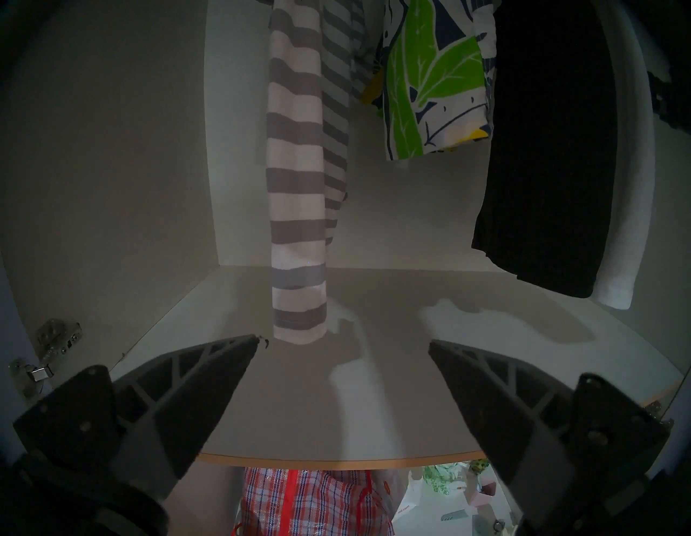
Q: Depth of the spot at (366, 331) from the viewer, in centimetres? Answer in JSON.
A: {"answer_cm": 44.4}
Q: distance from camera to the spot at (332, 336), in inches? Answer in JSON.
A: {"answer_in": 16.9}
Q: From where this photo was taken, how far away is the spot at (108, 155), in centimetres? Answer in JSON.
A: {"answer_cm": 29.6}
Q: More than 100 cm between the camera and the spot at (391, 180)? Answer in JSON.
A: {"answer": false}
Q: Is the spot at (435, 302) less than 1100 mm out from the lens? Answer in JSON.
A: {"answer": true}
